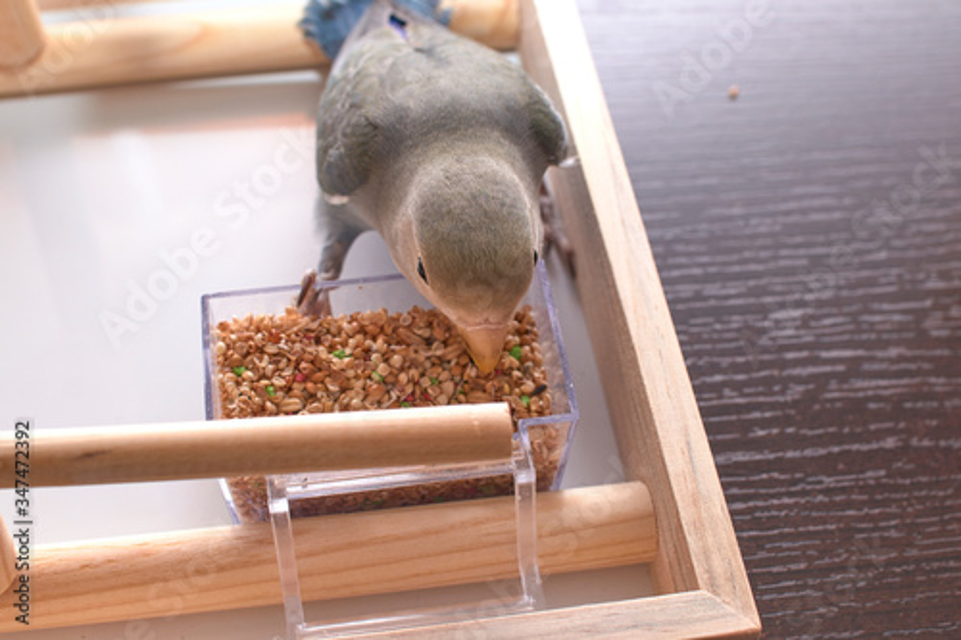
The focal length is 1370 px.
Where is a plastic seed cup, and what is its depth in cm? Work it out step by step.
Position in the image: (406, 494)
Opposite edges: (206, 383), (575, 414)
Size in the image = √((575 - 206)² + (414 - 383)²) = 370 px
Real size ≈ 7.0 cm
Depth = focal length · real size / size in the image = 1370 · 7.0 / 370 = 25.9 cm
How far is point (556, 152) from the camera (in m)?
0.284
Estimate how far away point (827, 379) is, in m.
0.297
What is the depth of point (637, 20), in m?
0.368
